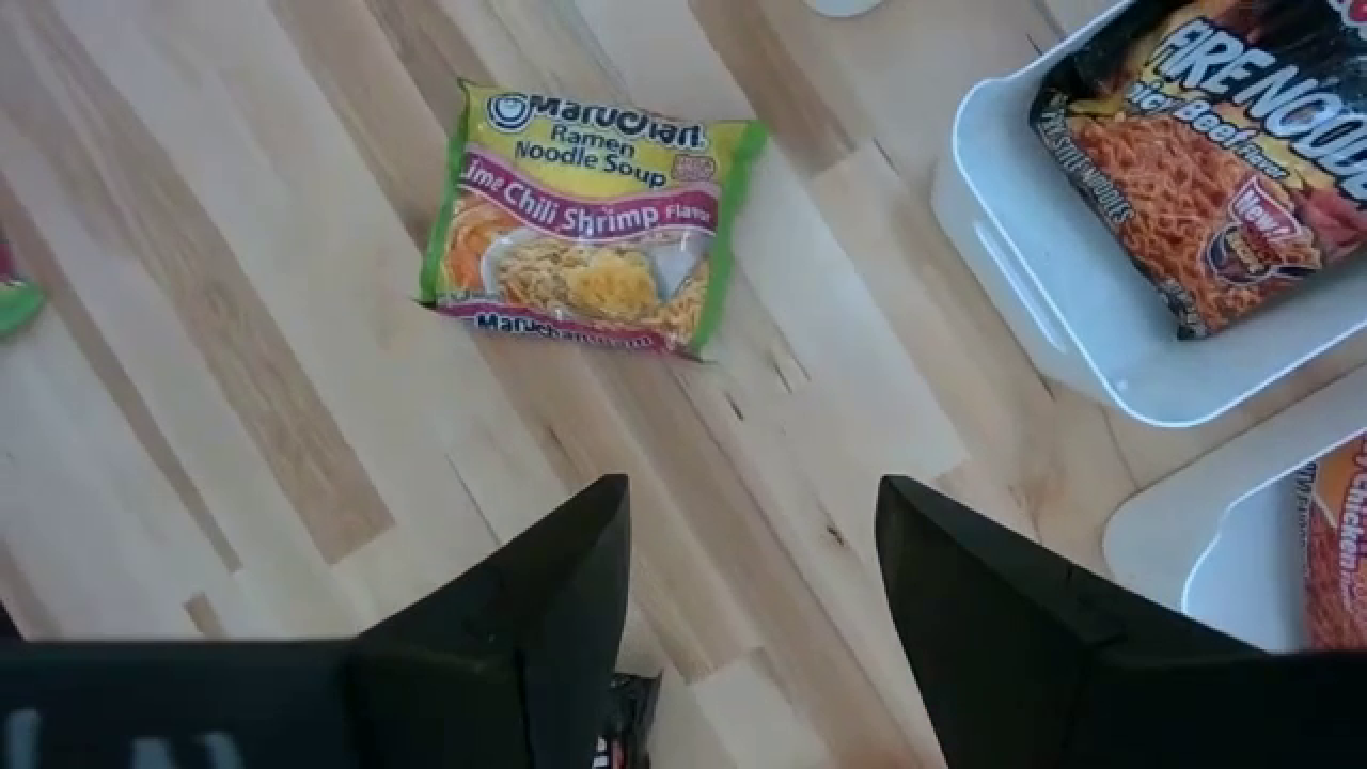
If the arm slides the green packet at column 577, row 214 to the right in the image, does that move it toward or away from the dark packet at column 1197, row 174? toward
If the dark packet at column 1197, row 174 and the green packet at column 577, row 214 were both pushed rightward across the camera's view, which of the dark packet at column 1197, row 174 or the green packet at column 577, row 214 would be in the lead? the dark packet
